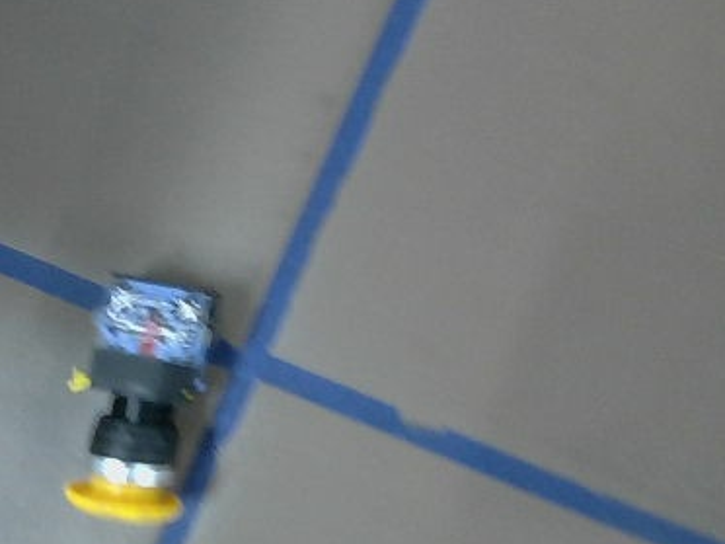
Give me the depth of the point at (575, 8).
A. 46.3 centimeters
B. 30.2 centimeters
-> B. 30.2 centimeters
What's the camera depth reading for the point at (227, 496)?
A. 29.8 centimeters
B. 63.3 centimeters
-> A. 29.8 centimeters
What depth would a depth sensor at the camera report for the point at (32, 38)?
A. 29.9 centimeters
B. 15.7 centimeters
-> A. 29.9 centimeters
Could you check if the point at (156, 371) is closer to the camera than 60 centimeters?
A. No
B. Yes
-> B. Yes
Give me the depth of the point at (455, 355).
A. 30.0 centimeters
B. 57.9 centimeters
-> A. 30.0 centimeters
